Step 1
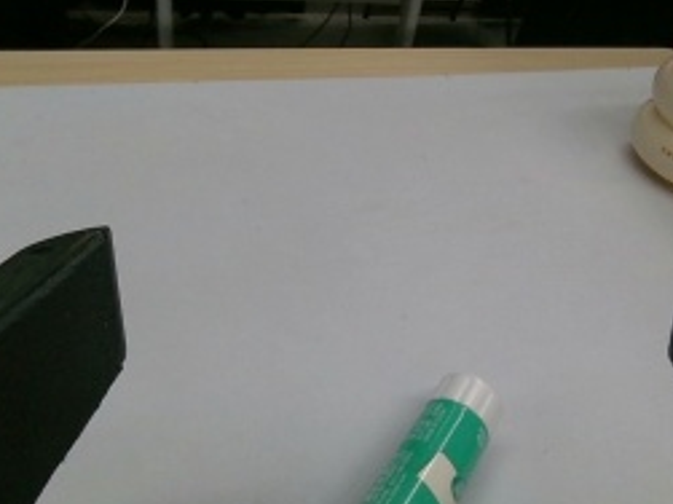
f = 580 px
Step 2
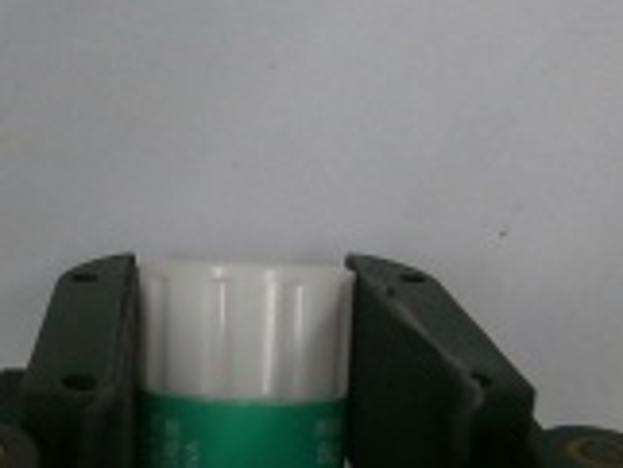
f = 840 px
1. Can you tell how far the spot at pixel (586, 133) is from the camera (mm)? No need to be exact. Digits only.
118
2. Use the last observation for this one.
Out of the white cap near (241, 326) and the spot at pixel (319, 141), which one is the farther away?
spot at pixel (319, 141)
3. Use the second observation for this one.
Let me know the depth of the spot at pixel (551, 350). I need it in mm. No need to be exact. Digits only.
116
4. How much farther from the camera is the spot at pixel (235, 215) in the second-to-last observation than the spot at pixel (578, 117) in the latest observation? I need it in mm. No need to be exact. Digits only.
181
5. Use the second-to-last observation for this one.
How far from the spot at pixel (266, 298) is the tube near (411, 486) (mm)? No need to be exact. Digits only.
111
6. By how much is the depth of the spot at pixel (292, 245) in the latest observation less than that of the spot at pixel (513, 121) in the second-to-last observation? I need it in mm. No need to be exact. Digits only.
311
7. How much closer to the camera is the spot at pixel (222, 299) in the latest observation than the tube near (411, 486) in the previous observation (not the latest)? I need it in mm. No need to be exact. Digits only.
95
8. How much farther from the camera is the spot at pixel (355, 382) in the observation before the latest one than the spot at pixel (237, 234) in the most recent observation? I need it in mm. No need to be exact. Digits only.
120
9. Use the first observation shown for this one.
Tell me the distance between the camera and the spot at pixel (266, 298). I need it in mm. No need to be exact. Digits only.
259
